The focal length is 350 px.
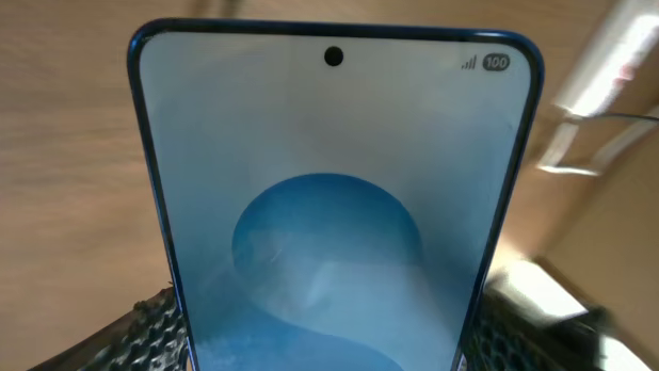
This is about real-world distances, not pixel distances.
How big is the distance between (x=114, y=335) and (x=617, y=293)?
3.109 ft

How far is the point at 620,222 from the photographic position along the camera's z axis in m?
0.70

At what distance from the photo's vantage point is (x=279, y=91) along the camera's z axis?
0.210ft

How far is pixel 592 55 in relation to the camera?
0.35 m

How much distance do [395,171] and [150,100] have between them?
0.161 feet

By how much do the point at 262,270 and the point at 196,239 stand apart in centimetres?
1.7

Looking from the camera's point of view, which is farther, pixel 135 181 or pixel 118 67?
pixel 135 181

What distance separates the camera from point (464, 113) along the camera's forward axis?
63 millimetres

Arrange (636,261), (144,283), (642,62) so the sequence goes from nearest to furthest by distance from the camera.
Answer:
(144,283) < (642,62) < (636,261)

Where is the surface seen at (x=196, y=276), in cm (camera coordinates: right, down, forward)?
(-3.2, 2.2, 8.4)

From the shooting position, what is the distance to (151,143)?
2.73 inches

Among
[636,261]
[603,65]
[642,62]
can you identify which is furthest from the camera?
[636,261]

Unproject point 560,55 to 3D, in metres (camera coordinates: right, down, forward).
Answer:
(0.223, -0.125, 0.329)

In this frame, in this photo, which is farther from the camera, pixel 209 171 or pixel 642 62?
pixel 642 62

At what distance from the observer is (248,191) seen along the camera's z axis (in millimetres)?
73

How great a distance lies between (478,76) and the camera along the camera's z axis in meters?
0.06

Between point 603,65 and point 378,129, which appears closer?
point 378,129

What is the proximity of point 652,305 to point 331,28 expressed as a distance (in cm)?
92.8

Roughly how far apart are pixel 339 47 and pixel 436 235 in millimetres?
44

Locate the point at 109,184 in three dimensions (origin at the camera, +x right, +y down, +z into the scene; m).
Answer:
(-0.121, 0.000, 0.190)

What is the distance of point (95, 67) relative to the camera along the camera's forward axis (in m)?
0.15

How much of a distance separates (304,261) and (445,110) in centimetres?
4.5

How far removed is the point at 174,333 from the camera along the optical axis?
3.47 inches
